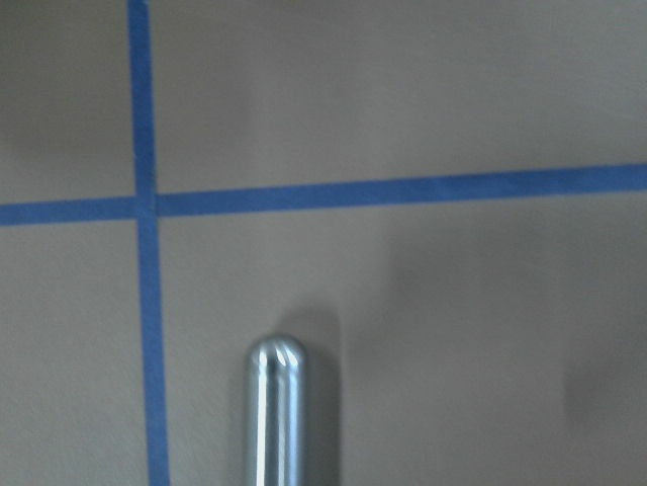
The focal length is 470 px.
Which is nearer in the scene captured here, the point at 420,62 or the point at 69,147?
the point at 420,62

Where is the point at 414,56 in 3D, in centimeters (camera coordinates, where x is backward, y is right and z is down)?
(-17.2, 3.3, -6.9)

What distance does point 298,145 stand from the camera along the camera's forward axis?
182 millimetres

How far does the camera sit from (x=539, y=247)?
0.550 feet

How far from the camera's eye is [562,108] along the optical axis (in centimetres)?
16.4

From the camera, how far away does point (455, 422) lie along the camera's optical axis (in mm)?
176

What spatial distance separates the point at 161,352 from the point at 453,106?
5.97 inches

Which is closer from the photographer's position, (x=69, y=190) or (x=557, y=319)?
(x=557, y=319)

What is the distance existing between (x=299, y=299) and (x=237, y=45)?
4.04 inches

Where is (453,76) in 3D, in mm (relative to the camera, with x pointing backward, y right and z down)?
(-170, 47, -61)

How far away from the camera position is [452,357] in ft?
0.575

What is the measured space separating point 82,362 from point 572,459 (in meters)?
0.199

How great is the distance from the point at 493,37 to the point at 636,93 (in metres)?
0.052

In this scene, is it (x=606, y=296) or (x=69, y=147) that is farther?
(x=69, y=147)

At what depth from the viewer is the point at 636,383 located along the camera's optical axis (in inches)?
6.46

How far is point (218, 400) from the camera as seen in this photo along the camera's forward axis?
19.3cm

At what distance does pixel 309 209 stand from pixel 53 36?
13.4 centimetres

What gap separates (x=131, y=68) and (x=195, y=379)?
130 mm

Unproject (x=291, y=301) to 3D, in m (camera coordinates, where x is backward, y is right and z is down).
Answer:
(-0.185, -0.013, 0.022)

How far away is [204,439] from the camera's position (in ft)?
0.640

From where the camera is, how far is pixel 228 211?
188mm
